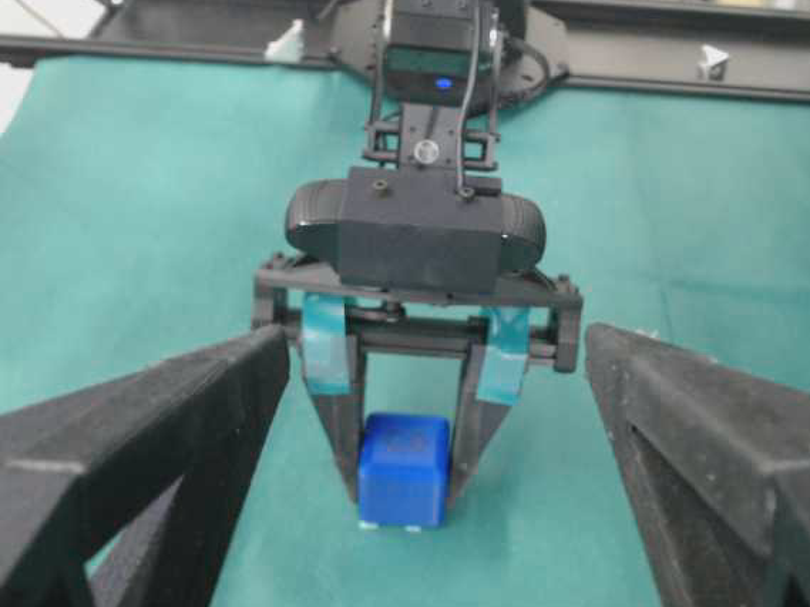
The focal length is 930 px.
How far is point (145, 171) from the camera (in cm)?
62.0
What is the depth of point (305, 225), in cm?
31.5
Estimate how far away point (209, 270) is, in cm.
55.4
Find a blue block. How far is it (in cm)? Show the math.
Pixel: (403, 469)
Endpoints: (401, 524), (405, 414)
Apparent span = √((405 − 401)² + (524 − 414)²) = 110 px
True span ≈ 4.9 cm
Depth = focal length × true span ÷ apparent span = 930 × 4.9 ÷ 110 = 41.4 cm
